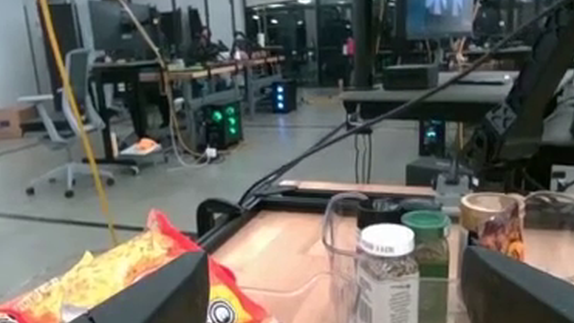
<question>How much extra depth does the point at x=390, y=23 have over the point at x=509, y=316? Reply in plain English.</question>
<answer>Approximately 1.08 m.</answer>
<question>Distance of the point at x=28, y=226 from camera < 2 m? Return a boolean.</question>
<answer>false</answer>
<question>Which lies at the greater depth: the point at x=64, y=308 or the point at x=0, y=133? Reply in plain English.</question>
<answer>the point at x=0, y=133</answer>
